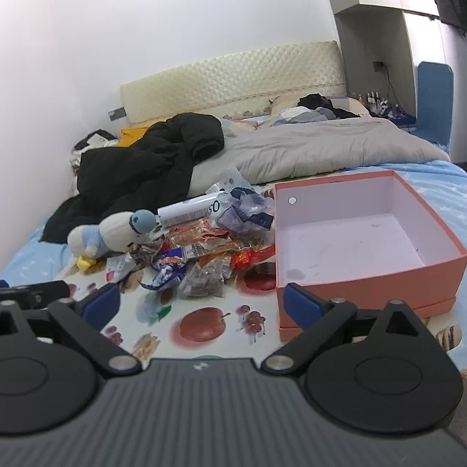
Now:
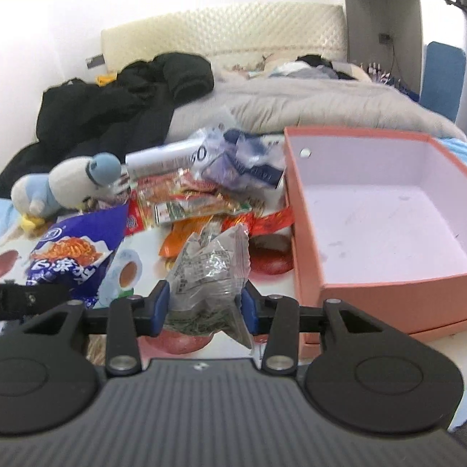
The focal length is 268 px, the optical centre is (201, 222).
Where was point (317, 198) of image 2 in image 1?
[301, 235]
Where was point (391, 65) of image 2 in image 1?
[388, 91]
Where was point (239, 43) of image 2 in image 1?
[246, 90]
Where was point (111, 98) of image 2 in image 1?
[140, 160]
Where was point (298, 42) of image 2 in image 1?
[300, 83]
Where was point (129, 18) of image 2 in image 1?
[144, 72]
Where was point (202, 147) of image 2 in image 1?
[216, 201]
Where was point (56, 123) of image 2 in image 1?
[96, 181]
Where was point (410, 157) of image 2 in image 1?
[379, 191]
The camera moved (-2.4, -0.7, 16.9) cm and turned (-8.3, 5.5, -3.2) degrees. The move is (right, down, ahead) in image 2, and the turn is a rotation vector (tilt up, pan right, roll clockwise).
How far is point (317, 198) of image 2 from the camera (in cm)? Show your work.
Match in image 1: (301, 235)
Lens distortion: too large to triangulate
Depth ~ 43.7 cm
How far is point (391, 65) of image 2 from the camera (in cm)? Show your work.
Match in image 1: (388, 91)
Lens distortion: too large to triangulate
Depth ~ 134.9 cm
